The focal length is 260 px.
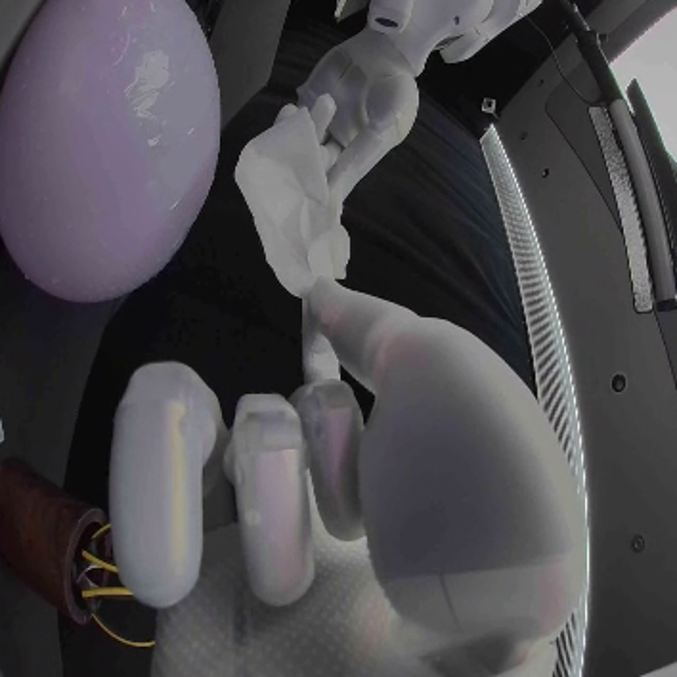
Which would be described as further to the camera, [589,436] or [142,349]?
[589,436]

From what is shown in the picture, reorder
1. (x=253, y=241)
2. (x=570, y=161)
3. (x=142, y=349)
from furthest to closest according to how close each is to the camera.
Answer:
(x=570, y=161), (x=253, y=241), (x=142, y=349)

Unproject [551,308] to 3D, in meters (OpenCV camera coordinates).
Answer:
(1.270, -0.176, 1.208)

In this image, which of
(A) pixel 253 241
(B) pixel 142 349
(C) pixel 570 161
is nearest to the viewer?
(B) pixel 142 349

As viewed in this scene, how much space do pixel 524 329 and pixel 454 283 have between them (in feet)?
2.237

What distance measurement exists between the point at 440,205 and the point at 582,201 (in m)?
0.978

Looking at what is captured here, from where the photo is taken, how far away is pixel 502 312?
130.2 centimetres

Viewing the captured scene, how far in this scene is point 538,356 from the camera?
1.226m

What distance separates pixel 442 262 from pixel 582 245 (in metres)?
0.957

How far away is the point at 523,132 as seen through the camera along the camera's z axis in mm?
1675

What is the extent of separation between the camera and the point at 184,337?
0.615 meters

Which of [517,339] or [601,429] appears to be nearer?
[601,429]

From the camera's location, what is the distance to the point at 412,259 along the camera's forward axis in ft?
3.575

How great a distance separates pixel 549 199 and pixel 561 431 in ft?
4.305

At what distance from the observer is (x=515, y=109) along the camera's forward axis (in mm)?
1800

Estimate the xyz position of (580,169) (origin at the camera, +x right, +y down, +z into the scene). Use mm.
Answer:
(1572, -987, 1114)

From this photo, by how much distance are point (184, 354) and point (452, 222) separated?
141.3cm

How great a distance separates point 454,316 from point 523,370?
58.9cm

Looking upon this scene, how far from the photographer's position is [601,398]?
827 millimetres

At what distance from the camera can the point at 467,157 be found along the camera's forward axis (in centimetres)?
189.0

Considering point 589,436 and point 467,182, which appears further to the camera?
point 467,182

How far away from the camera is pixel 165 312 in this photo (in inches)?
24.14

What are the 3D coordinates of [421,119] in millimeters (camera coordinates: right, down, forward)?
(611, -1422, 1730)
